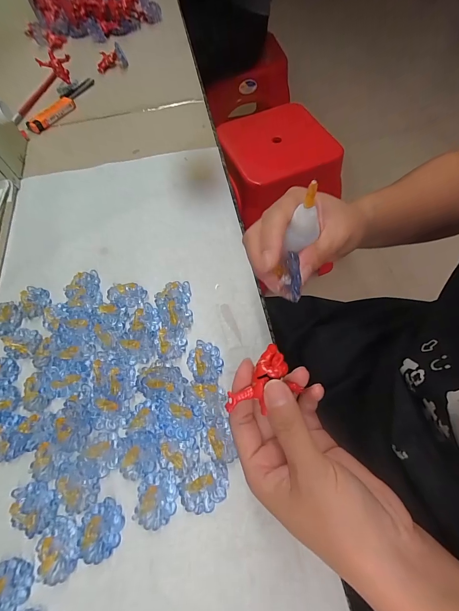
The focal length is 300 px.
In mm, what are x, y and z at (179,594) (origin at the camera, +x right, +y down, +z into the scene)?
(-34, 196, 200)

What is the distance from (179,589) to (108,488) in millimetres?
84

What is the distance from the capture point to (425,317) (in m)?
0.303

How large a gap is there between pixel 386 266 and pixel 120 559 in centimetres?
41.6

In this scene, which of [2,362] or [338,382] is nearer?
[2,362]

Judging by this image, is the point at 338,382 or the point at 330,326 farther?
the point at 330,326

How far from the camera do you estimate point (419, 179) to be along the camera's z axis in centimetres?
30.6

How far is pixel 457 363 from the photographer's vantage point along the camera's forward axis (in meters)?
0.223

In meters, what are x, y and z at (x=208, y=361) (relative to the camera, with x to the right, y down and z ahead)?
(-0.019, 0.051, 0.270)

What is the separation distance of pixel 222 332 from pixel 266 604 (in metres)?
0.195

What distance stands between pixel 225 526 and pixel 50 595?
12.4cm

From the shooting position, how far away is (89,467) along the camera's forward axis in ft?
0.750

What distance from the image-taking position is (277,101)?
3.517 ft

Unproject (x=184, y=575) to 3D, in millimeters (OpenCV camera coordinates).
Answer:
(-31, 187, 204)

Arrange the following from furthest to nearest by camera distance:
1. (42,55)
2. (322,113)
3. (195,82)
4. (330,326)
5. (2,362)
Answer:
(322,113) → (42,55) → (195,82) → (330,326) → (2,362)

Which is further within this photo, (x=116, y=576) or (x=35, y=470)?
(x=35, y=470)

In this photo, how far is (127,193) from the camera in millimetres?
369

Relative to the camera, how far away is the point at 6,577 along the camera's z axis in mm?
203

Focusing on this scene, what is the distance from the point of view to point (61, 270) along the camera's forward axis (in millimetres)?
324

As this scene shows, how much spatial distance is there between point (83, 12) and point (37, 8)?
0.376ft

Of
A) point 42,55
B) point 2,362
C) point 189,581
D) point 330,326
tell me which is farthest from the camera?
point 42,55

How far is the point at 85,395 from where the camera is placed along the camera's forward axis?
261 millimetres

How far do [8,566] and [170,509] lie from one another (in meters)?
0.115
